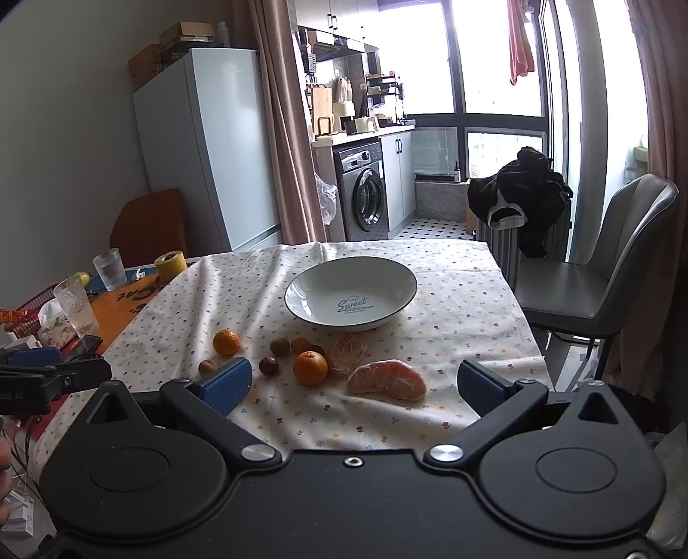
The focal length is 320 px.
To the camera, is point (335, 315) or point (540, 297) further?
point (540, 297)

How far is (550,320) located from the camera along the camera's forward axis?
0.870 meters

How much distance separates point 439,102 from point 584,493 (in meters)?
2.981

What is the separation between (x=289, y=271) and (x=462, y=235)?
210.2 centimetres

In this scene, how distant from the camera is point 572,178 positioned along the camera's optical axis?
144.1cm

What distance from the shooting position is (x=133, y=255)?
1.127 metres

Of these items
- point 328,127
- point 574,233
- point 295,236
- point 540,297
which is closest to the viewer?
point 540,297

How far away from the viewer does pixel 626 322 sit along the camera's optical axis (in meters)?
0.753

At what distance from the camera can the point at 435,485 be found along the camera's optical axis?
4.7cm

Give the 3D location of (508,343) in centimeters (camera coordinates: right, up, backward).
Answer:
(19.9, -7.4, -37.2)

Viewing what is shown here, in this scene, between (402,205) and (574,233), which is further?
(402,205)

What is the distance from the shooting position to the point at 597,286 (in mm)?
897

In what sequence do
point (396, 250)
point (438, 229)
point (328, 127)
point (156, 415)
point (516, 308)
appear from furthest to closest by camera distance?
1. point (438, 229)
2. point (328, 127)
3. point (396, 250)
4. point (516, 308)
5. point (156, 415)

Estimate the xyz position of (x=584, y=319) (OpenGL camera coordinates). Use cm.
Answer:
(71.0, -10.4, -79.2)

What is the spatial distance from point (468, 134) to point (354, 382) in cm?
271.9

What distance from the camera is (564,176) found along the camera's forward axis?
1.591 m

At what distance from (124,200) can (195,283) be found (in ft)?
3.225

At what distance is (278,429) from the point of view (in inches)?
11.86

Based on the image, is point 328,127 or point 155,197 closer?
point 155,197

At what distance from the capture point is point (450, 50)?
6.769 feet

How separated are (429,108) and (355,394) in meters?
2.826

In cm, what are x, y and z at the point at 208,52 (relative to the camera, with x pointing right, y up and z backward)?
(-53.8, 86.6, -86.8)

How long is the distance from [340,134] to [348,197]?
0.381 metres
